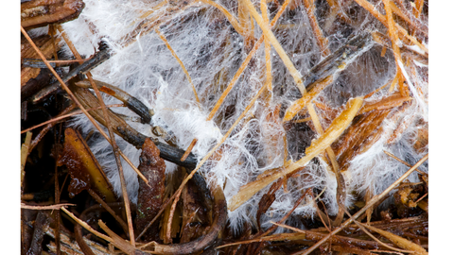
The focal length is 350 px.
Could you estimate how far the brown leaf fragment at (x=151, y=191) is from the camera? A rough figure will do. Spell it out.
seventy millimetres

Edge to edge, how wide is the brown twig at (x=112, y=140)? A rough figure will do. Spell it out.
one millimetre

How much is the width of the brown leaf fragment at (x=151, y=191)? A rough figure will do. Spell it out.
five millimetres

Along whichever side is longest, how long is the brown leaf fragment at (x=151, y=191)? A rough figure will do. Spell it out.
twenty millimetres

The dark stick at (x=339, y=59) to the brown leaf fragment at (x=151, y=191), how far? A rough figure will do. Spell it out.
forty-seven millimetres

The length of the brown twig at (x=112, y=140) is what? A rough figure will do. Spell it out.
forty-five millimetres

From this vantage point, how far off is the brown twig at (x=112, y=140)? A rough figure will do. Spell it out.
sixty-nine millimetres

